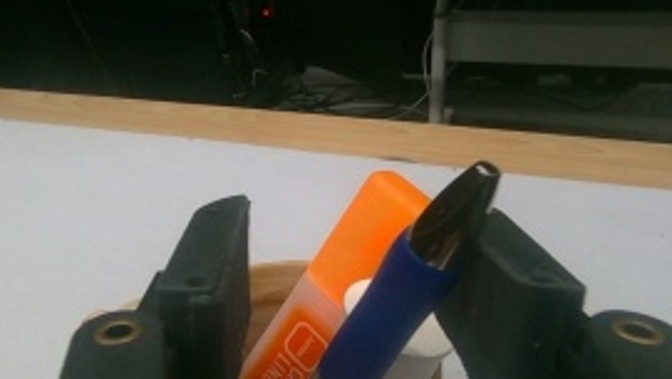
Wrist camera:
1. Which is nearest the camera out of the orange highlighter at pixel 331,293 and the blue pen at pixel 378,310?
The blue pen.
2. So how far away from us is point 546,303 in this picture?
About 0.072 m.
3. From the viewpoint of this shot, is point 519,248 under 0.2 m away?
Yes.
